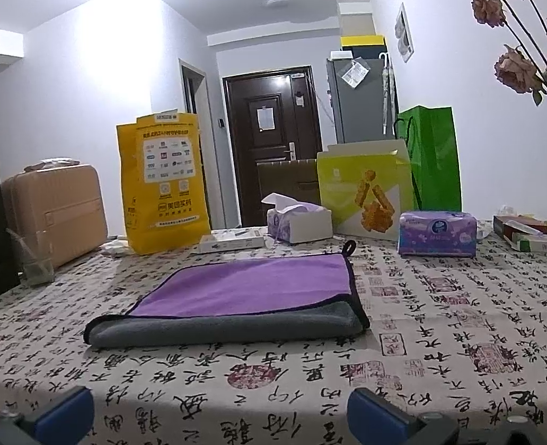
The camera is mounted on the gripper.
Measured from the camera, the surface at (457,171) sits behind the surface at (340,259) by 12.8 cm.
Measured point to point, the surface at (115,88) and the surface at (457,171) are 303.7 cm apart.
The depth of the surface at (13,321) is 48.1 cm.
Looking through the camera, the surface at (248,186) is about 521.4 cm away.
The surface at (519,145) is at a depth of 103.7 cm.
